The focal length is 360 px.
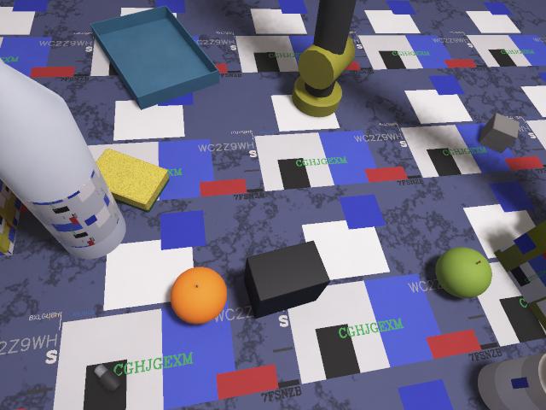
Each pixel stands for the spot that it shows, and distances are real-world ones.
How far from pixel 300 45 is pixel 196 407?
2.394 ft

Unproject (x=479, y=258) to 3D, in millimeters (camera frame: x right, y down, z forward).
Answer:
(289, 75, 506)

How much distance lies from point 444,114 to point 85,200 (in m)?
0.69

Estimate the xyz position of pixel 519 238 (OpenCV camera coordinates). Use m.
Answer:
(0.369, 0.050, 0.539)

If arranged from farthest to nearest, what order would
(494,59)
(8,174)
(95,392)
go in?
(494,59)
(95,392)
(8,174)

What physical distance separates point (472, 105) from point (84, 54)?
2.664 ft

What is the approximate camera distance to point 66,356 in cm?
44.5

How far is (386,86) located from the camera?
2.542ft

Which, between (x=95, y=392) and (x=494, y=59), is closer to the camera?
(x=95, y=392)

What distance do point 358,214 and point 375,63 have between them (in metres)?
0.41

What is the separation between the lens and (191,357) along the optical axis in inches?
18.12

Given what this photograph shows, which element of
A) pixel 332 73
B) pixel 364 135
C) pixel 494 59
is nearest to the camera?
pixel 332 73

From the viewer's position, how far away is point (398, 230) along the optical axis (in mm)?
593

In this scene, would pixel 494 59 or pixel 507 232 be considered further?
pixel 494 59

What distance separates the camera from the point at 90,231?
45.2cm

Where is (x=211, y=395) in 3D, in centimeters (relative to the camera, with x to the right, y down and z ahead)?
(-7.6, 23.3, 44.1)

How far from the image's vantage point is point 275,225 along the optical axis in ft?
1.87

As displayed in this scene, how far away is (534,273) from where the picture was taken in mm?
529

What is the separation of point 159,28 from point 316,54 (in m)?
0.39

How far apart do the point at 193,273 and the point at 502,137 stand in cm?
62.2

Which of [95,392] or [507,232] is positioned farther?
[507,232]

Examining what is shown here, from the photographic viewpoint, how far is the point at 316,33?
0.60 meters

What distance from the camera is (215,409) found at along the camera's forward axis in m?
0.43
